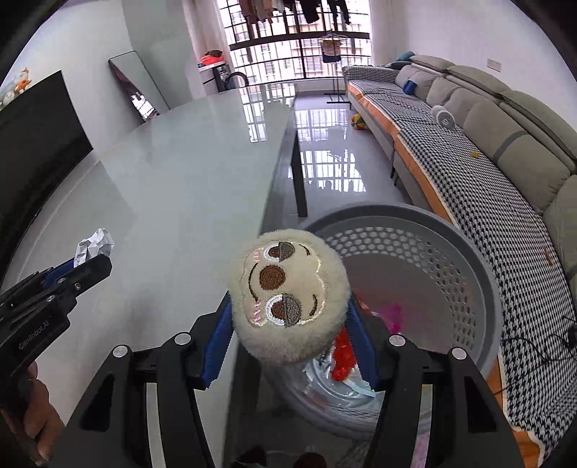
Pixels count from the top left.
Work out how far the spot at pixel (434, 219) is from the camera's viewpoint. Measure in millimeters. It's roughly 226 mm from the lens.
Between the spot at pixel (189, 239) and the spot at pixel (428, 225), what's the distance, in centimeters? It's about 29 cm.
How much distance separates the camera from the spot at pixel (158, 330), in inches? It's 7 in away.
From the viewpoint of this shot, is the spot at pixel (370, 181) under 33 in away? no
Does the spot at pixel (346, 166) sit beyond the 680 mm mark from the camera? yes
